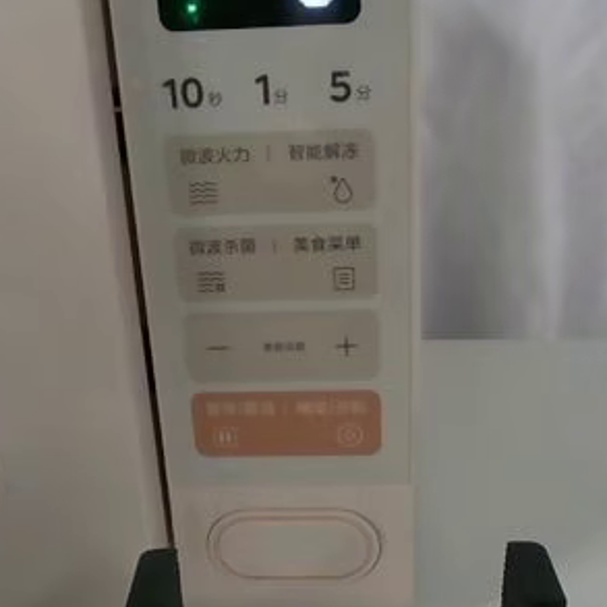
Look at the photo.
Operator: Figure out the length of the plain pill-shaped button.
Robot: 0.057 m
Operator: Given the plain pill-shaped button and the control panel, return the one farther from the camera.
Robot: the plain pill-shaped button
